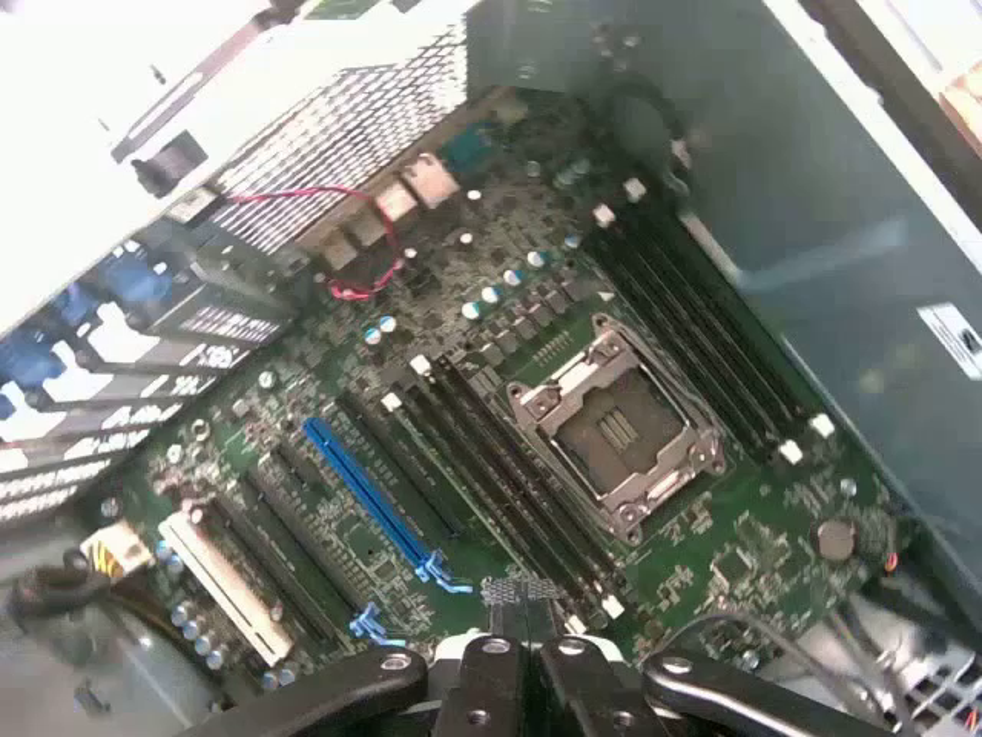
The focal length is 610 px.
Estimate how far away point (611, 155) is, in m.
0.31
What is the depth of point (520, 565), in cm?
31.2
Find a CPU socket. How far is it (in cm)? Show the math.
Pixel: (616, 418)
Edges: (568, 363), (673, 493)
Size in the image = sqrt((673 - 568)**2 + (493 - 363)**2) = 167 px
Actual size ~ 8.7 cm
Distance = focal length * actual size / size in the image = 610 * 8.7 / 167 = 31.8 cm
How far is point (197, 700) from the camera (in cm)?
28.4
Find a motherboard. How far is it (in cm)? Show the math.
Pixel: (557, 426)
Edges: (223, 679), (739, 298)
Size in the image = sqrt((739 - 223)**2 + (679 - 298)**2) = 641 px
Actual size ~ 33.3 cm
Distance = focal length * actual size / size in the image = 610 * 33.3 / 641 = 31.7 cm
